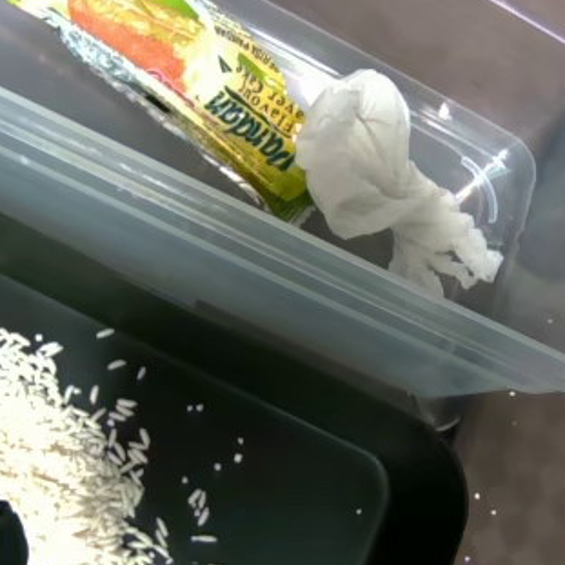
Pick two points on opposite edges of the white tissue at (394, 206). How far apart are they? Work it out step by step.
True size ≈ 8.6 cm
Edges: (323, 91), (441, 283)
Size in pixels = √((441 - 323)² + (283 - 91)²) = 225 px
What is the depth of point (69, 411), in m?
0.20
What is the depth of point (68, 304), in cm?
20.8
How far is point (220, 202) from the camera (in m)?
0.13
